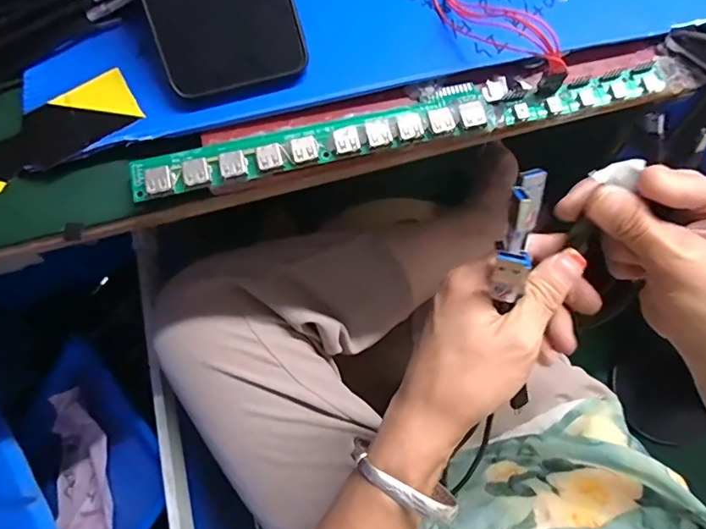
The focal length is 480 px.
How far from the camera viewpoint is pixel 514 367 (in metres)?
0.208

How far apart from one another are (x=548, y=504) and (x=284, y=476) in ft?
0.648

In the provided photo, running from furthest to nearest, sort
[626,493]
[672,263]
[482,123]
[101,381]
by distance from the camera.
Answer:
[101,381] → [626,493] → [482,123] → [672,263]

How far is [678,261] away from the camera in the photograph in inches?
8.05

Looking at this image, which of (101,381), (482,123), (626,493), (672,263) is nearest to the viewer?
(672,263)

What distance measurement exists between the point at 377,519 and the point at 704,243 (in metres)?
0.193

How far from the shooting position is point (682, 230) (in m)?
0.211

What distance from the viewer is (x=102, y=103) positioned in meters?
0.279

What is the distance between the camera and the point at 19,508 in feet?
1.437

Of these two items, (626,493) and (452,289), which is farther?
(626,493)

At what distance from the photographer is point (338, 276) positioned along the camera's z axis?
43.3 centimetres

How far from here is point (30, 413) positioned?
59.2cm

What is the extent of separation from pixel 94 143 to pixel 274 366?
0.206 metres

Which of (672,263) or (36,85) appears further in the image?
(36,85)

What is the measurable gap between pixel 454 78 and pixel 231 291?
224 mm

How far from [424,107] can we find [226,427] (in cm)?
27.9

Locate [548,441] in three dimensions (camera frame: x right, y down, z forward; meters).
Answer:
(0.169, 0.153, 0.405)

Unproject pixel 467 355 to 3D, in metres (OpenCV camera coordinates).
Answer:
(0.052, 0.041, 0.212)

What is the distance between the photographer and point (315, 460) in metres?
0.393

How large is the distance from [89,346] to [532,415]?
1.636 feet

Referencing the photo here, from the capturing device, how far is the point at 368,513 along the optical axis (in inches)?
8.51

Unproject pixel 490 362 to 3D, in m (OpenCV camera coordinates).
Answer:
(0.062, 0.044, 0.210)
